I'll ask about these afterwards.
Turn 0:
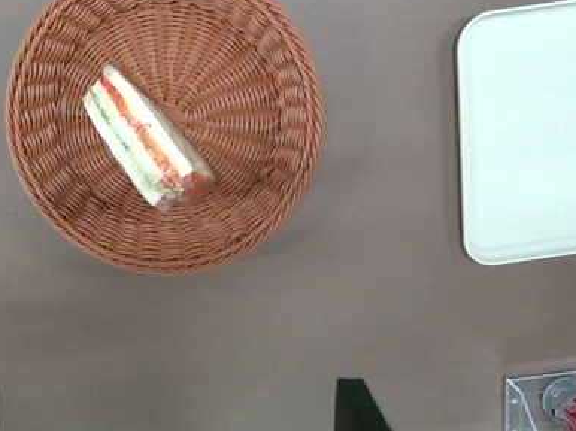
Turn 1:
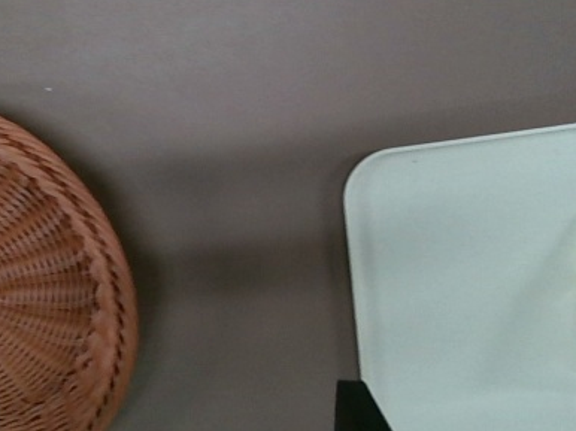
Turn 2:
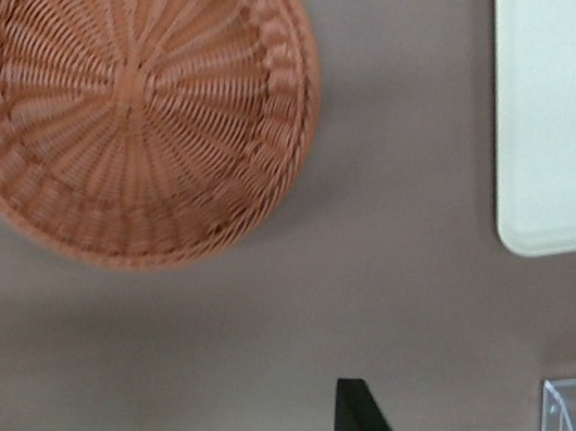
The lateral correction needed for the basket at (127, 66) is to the left.
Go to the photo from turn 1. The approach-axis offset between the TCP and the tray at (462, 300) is 0.247 m.
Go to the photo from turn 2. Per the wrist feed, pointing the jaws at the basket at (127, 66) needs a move up.
